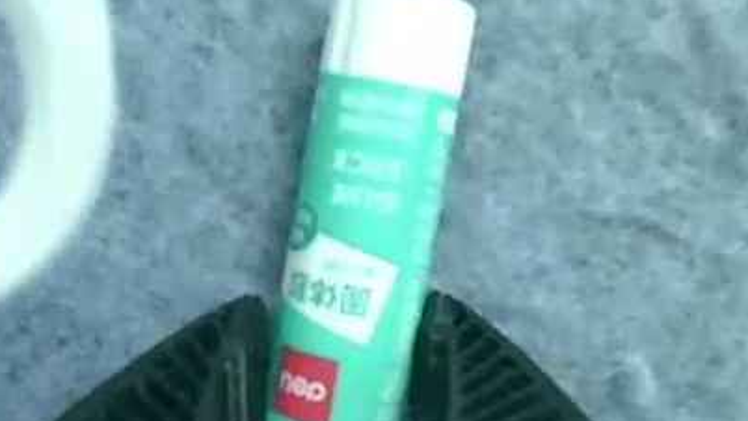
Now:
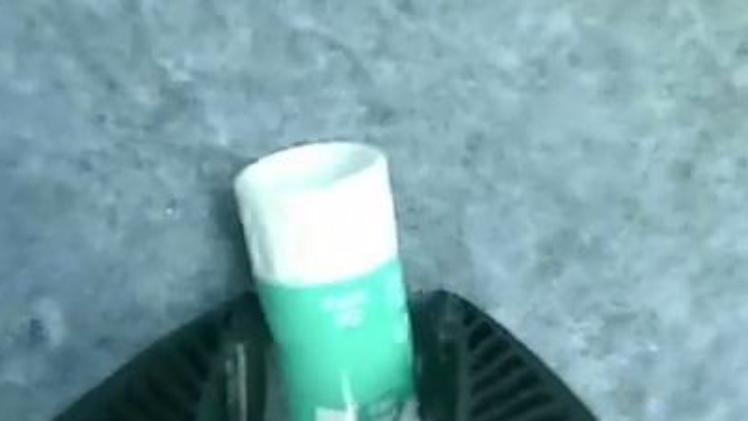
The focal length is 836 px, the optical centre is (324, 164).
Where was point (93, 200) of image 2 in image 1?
[668, 242]
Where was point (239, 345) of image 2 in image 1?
on the gripper
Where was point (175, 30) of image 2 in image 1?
[740, 62]
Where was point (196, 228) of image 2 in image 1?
out of view
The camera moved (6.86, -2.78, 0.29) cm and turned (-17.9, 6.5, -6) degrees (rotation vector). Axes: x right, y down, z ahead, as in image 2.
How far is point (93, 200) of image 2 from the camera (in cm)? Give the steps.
In image 1: (668, 242)
Lens distortion: small
With the camera's turn undone = (668, 242) rotated by (17.9, -6.5, 6) degrees = (569, 10)
Disparity in x = 569 - 93 = 476 px
Pixels from centre = 569 - 324 = 245 px
Depth = (focal length × move right - pixels from centre × move ahead) / disparity = (836 × 6.86 - 245 × 0.29) / 476 = (5734.96 - 71.05) / 476 = 5663.91 / 476 = 11.9 cm
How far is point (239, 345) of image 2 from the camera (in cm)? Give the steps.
In image 1: it moves with the camera, so can't triangulate
Depth ≈ 11.0 cm
